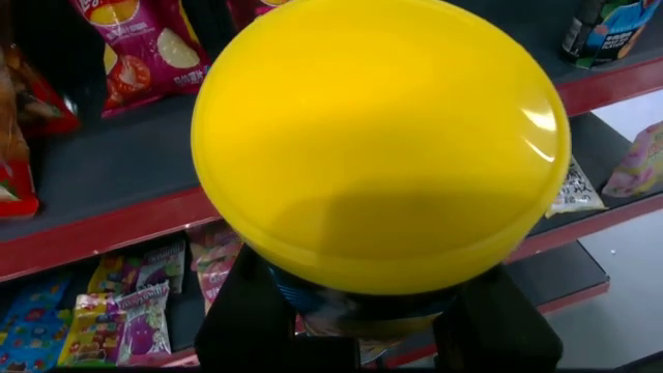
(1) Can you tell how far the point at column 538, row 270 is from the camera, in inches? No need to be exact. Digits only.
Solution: 41
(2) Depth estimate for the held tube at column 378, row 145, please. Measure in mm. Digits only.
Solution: 57
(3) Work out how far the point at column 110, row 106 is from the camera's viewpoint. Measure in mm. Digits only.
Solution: 429
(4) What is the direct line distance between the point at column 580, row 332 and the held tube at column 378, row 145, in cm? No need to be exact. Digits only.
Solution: 131
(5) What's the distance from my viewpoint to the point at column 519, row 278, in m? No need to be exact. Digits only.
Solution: 1.04
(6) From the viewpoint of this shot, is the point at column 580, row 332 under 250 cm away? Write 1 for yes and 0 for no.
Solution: 1
